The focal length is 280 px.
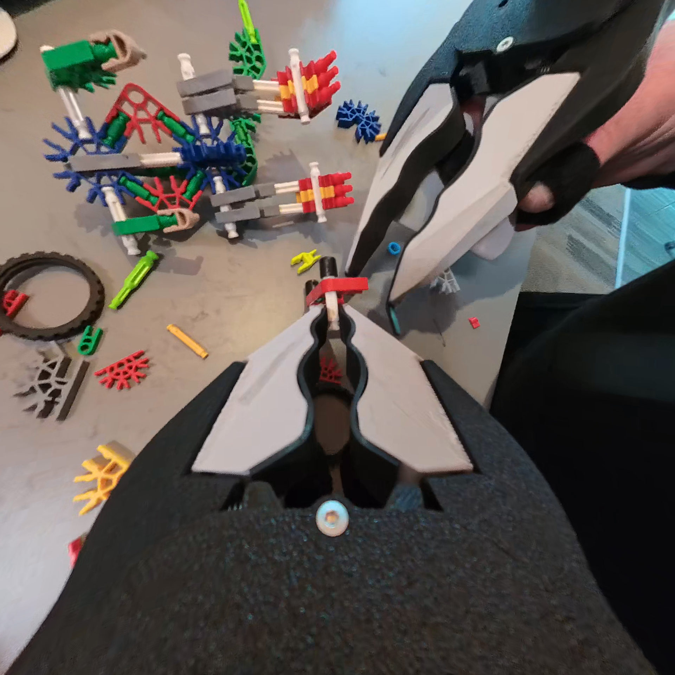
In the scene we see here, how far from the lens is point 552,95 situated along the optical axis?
4.04 inches

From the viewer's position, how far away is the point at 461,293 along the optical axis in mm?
222

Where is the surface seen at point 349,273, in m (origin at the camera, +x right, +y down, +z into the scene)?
(0.007, -0.036, 0.159)

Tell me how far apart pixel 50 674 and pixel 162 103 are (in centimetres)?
26.6

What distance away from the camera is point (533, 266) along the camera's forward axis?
171.3 cm

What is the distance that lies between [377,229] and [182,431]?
0.130 metres

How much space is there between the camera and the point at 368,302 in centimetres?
19.6

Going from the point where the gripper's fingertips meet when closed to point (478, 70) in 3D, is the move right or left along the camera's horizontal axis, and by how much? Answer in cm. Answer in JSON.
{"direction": "right", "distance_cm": 6.4}

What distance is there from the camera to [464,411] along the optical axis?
77 mm

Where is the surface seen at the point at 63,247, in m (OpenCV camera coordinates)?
(-0.147, -0.048, 0.151)

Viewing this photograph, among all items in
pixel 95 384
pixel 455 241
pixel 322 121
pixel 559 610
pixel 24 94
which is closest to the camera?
pixel 559 610

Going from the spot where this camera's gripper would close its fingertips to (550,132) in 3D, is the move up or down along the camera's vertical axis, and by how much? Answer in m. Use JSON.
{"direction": "up", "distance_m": 0.057}

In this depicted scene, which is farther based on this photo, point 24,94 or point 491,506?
point 24,94

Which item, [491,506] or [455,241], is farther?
[455,241]

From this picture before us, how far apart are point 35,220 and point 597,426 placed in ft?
1.030

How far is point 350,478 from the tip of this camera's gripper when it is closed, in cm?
9.7

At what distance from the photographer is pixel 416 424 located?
0.074m

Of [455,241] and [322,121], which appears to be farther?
[322,121]

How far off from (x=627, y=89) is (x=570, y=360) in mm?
136

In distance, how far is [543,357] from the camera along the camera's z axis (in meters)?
0.195

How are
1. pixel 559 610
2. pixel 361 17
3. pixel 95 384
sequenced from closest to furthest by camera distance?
pixel 559 610 → pixel 95 384 → pixel 361 17

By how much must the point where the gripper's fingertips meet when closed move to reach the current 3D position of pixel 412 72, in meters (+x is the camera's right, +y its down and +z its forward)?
(0.073, -0.242, 0.124)

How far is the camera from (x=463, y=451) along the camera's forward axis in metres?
0.067

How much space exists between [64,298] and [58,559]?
119 millimetres

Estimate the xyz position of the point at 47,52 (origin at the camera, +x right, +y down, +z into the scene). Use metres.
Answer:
(-0.114, -0.112, 0.111)

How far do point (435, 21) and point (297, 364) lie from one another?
0.431 metres

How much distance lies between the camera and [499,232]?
0.477ft
